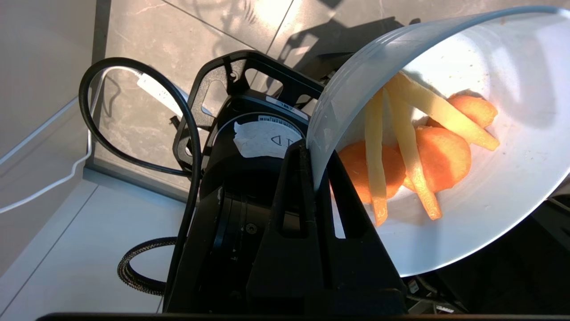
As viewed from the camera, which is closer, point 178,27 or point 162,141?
point 178,27

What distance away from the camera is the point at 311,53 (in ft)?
2.386

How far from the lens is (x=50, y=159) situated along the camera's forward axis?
67.1cm

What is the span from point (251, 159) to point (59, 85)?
61.9 cm

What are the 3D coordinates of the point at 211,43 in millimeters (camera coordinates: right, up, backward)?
(-187, 306, -730)

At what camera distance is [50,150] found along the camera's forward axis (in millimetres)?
657

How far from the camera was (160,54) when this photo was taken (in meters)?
0.759

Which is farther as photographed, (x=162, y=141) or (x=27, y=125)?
(x=162, y=141)

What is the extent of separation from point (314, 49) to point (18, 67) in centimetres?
57.6

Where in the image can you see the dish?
[490, 214]

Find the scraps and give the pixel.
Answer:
(427, 152)

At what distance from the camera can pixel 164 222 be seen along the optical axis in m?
1.007

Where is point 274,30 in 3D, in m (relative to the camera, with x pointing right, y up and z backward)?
(-0.027, 0.324, -0.698)

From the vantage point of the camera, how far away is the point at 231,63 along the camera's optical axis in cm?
24.1

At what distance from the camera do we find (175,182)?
1081mm

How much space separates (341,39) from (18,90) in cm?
64.5

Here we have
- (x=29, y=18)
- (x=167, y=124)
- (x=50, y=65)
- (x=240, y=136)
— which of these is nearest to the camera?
(x=240, y=136)

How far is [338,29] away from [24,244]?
3.123 ft

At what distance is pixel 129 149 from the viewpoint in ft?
3.266
